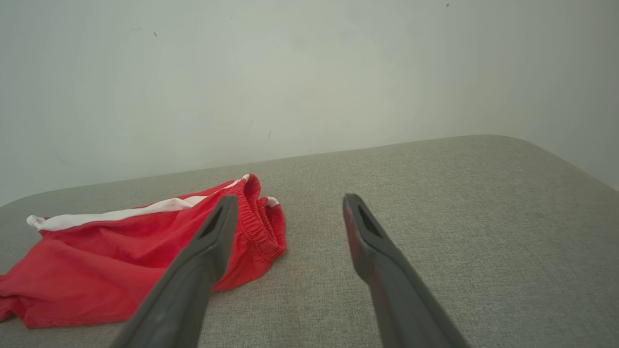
Operator: For the spot at (149, 228) and the spot at (386, 96), which is farther from the camera?
Robot: the spot at (386, 96)
Operator: How far from the camera would you say the spot at (540, 83) is? Answer in inches.
Robot: 19.7 inches
Operator: Camera distance of the spot at (360, 115)? Answer in inches.
Robot: 21.5 inches
Operator: What's nearer the camera in this picture, the spot at (477, 330) or the spot at (146, 102)?
Robot: the spot at (477, 330)
